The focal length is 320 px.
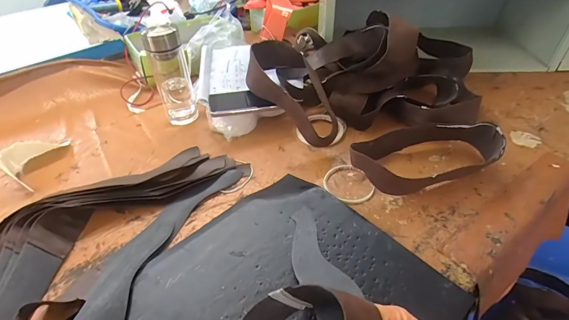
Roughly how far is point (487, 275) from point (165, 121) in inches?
25.08

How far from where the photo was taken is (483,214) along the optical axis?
486mm

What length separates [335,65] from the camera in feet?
2.367

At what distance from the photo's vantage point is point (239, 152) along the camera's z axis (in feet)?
2.034

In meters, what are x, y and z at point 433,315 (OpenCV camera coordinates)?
(0.173, 0.180, 0.373)

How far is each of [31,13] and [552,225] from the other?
1564 millimetres

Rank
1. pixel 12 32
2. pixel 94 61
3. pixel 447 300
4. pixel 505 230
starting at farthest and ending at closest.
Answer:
1. pixel 12 32
2. pixel 94 61
3. pixel 505 230
4. pixel 447 300

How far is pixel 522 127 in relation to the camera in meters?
0.648

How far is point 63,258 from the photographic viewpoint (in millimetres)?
445

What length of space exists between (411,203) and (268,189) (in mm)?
232

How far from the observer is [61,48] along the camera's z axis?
2.820 feet

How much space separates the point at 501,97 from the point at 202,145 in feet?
2.236

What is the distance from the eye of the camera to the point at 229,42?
0.769 metres

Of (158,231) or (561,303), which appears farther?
(561,303)

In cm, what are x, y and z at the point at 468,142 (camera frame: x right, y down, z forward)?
(33.8, -3.2, 58.9)

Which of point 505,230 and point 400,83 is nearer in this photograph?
point 505,230

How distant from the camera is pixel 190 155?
0.603 m

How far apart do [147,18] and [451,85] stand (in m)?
1.067

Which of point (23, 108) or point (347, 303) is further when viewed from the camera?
point (23, 108)

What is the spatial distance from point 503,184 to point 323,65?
41.7 centimetres

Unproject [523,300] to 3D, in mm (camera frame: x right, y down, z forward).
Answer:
(749, 439, 1009)

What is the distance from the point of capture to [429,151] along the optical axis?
60.5 centimetres

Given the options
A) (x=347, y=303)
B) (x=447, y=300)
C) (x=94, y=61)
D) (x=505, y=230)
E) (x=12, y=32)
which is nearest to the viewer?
(x=347, y=303)
